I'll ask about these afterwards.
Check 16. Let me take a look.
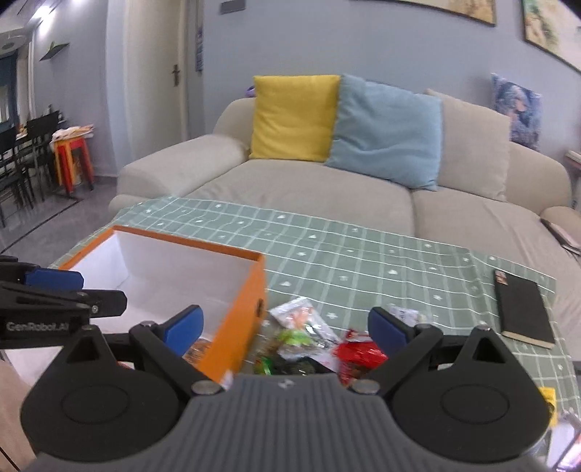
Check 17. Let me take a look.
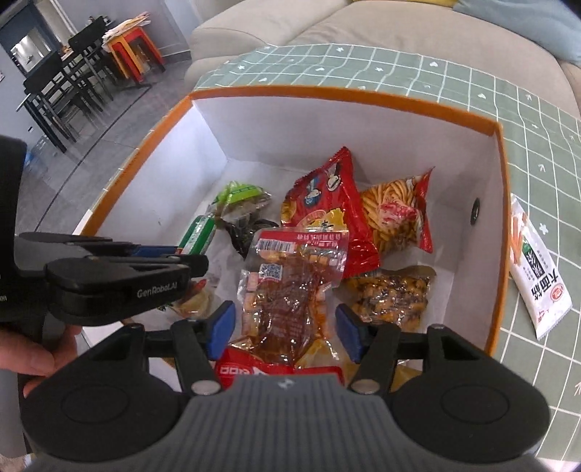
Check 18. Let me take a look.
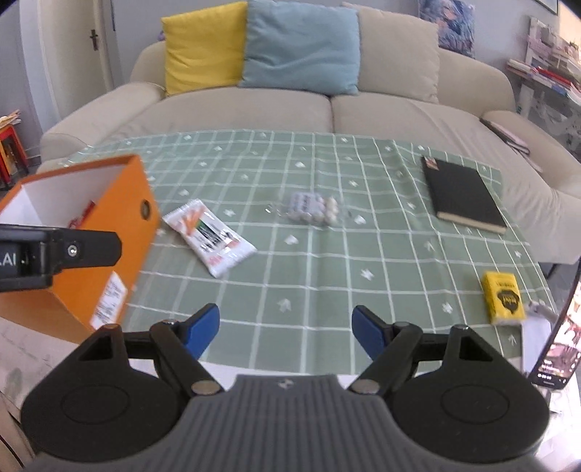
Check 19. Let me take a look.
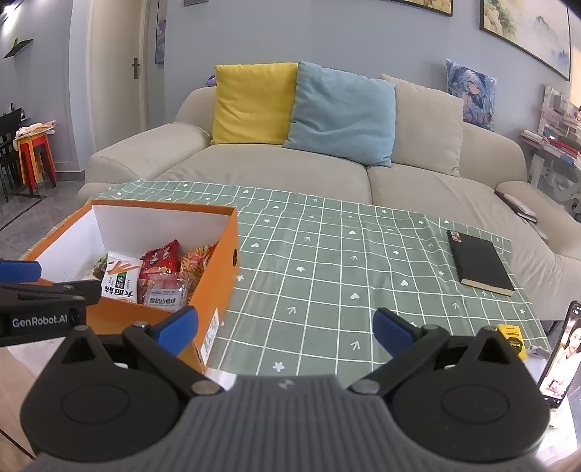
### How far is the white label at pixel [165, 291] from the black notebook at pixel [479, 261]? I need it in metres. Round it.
0.6

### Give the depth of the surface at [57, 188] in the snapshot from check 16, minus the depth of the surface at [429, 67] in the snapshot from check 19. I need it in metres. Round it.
0.9

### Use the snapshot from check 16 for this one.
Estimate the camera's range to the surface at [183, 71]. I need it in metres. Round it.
2.4

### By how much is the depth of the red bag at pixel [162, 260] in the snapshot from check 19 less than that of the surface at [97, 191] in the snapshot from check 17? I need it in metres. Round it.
0.8

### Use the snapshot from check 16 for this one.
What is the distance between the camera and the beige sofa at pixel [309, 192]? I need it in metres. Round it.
0.8

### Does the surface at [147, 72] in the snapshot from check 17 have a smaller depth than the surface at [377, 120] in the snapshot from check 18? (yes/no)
No

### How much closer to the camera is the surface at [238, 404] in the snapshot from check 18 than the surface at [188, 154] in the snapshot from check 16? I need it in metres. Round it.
1.0

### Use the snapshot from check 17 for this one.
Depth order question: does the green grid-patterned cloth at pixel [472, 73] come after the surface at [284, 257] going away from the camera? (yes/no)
Yes

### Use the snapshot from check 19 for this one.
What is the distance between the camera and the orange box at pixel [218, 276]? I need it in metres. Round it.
0.3

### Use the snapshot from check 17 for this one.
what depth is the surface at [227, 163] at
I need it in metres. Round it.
0.3

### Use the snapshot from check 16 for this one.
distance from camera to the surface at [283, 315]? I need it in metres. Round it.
0.4

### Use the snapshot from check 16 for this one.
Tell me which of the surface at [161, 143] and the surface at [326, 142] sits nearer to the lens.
surface at [326, 142]

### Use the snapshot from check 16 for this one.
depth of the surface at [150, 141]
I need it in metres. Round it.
2.3

